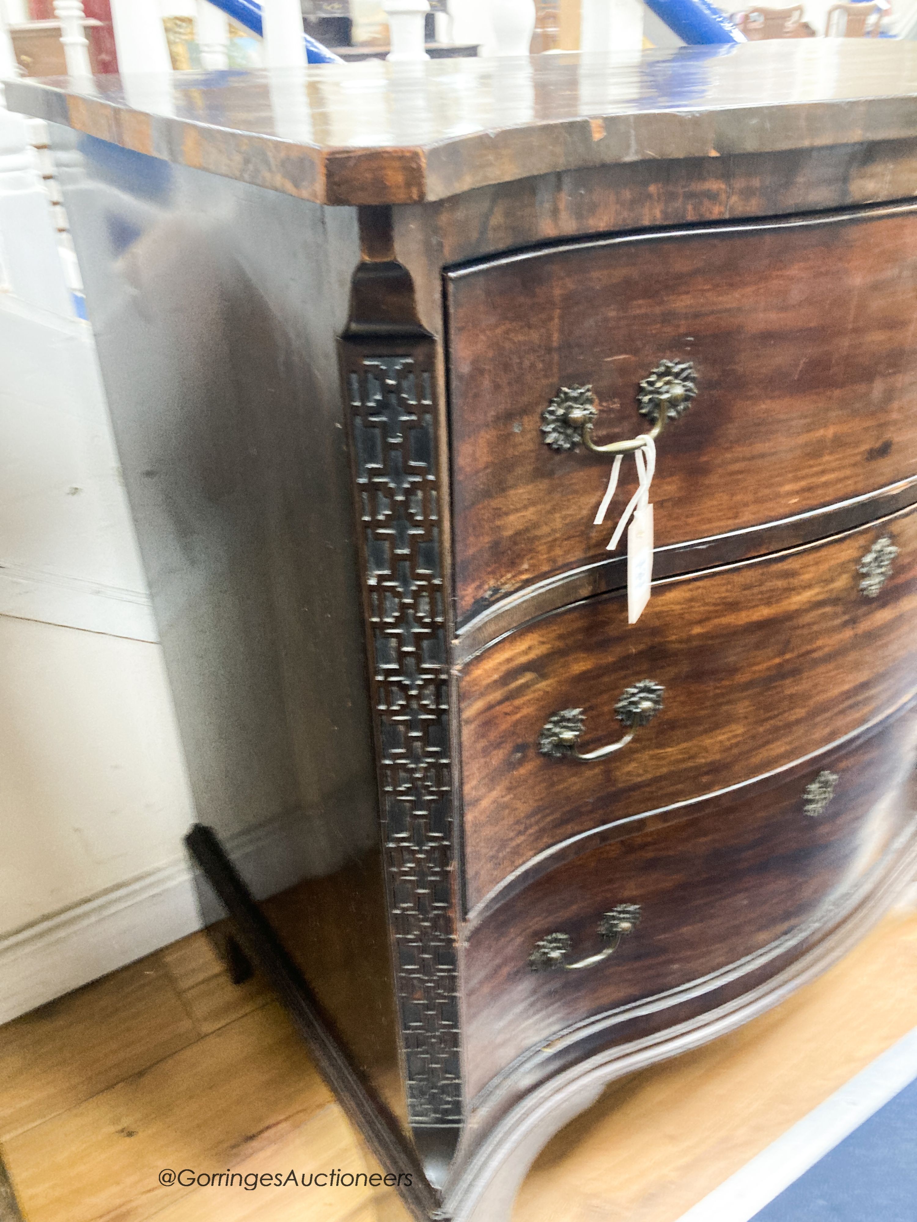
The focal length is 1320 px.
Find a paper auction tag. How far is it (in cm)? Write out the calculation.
Pixel: (635, 528)
Endpoints: (635, 621), (640, 438)
Size in pixels = √((640 - 635)² + (621 - 438)²) = 183 px
Actual size ≈ 11.7 cm
Distance = focal length · actual size / size in pixels = 1320 · 11.7 / 183 = 84.4 cm
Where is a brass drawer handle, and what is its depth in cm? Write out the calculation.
Pixel: (651, 401)
Endpoints: (543, 433), (696, 385)
Size in pixels = √((696 - 543)² + (433 - 385)²) = 160 px
Actual size ≈ 9.7 cm
Distance = focal length · actual size / size in pixels = 1320 · 9.7 / 160 = 80.0 cm
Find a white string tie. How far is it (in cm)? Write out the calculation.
Pixel: (641, 488)
Endpoints: (607, 550), (651, 438)
Size in pixels = √((651 - 607)² + (550 - 438)²) = 120 px
Actual size ≈ 7.5 cm
Distance = focal length · actual size / size in pixels = 1320 · 7.5 / 120 = 82.5 cm
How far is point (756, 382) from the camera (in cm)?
83.3
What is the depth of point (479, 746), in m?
0.851
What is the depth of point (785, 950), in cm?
119.4
